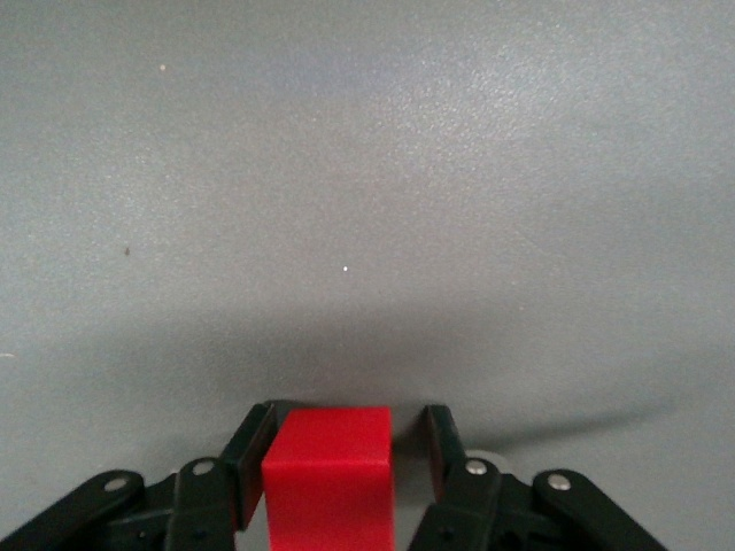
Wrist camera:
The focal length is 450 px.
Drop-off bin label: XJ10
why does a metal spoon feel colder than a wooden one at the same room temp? Metal conducts heat away from your hand faster than wood does.
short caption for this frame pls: Gripper at a red block
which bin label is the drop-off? XJ10
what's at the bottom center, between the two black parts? A red block
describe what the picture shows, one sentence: A black two-fingered gripper has its fingers on either side of a red block, over a plain grey surface with a few small specks.
Depth estimate for the red cube located at (x=331, y=478), please. Use inches. 4.6 inches
How much distance separates the camera from the spot at pixel (x=620, y=178)? Use inches. 5.6 inches
